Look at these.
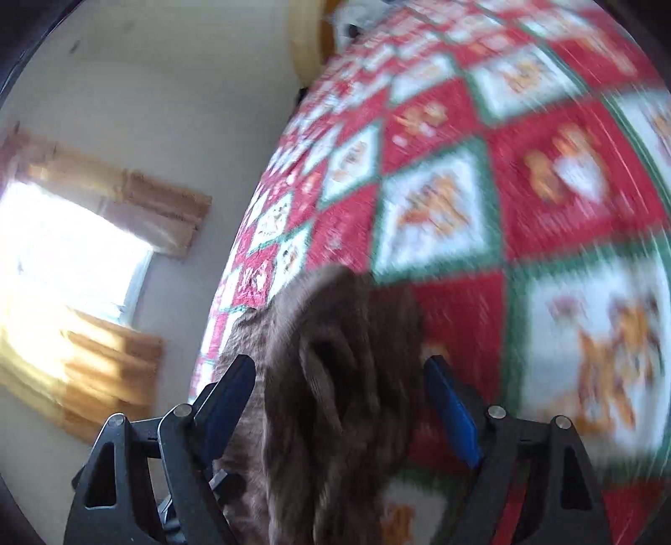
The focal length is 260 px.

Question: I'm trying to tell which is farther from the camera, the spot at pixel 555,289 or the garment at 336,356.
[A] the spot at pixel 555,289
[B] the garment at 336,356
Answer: B

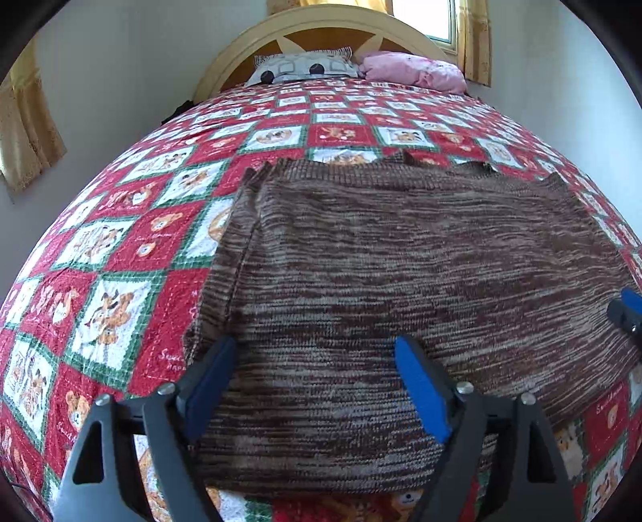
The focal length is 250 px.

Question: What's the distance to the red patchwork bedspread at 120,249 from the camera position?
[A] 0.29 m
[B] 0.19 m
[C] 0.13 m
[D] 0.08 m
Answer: B

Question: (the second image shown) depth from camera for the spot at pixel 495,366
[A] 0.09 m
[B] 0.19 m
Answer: A

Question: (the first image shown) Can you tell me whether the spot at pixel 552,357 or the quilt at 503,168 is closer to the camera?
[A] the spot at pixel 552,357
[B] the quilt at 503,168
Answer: A

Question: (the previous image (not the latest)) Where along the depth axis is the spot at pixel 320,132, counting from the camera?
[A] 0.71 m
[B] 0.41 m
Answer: B

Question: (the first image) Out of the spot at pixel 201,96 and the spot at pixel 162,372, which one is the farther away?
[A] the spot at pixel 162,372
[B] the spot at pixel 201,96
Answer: B

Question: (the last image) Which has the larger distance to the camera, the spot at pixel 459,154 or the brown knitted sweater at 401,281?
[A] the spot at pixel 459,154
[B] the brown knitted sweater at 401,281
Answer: A

